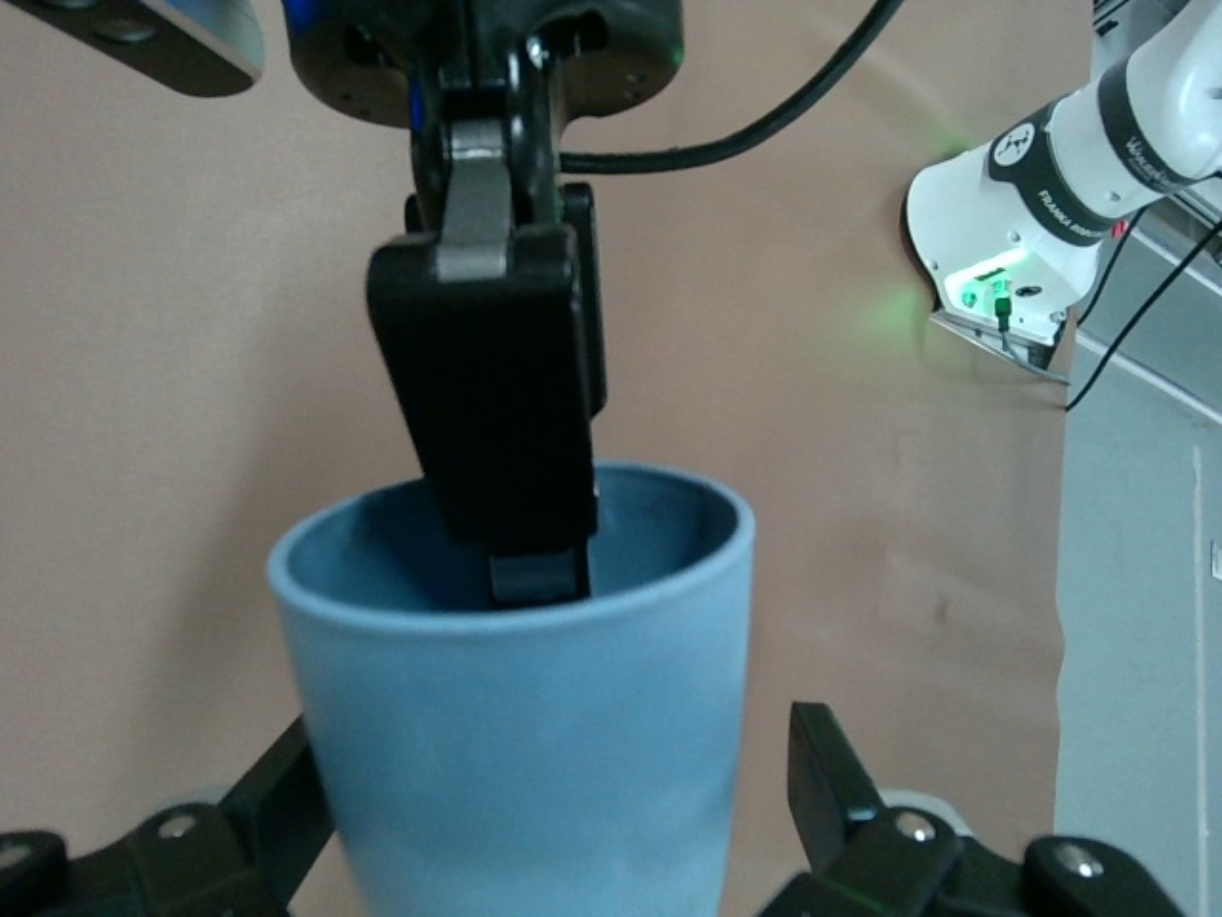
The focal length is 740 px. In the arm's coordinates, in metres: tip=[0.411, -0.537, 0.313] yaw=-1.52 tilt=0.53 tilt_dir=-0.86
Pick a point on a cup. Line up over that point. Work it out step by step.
Cup: pixel (531, 763)
Going straight down, the gripper lands at: (570, 746)
Gap right in the picture ≈ -0.026 m
Gap up in the picture ≈ 0.006 m (measured parallel to the ground, though from here the point appears below the landing spot)
Picture right, in the arm's axes = (cos(yaw), sin(yaw)) = (cos(-1.52), sin(-1.52)) = (0.051, -0.999)
Picture up, in the arm's axes = (-sin(yaw), cos(yaw)) = (0.999, 0.051)
Move = gap right × picture right + gap up × picture up = -0.026 × (0.051, -0.999) + 0.006 × (0.999, 0.051) = (0.005, 0.026) m
Target = tip + move = (0.411, -0.537) + (0.005, 0.026) = (0.416, -0.511) m
Distance to move = √(0.005² + 0.026²) = 0.026 m
Lined up before moving (within 0.02 m)? 0.026 ≥ 0.02, so no
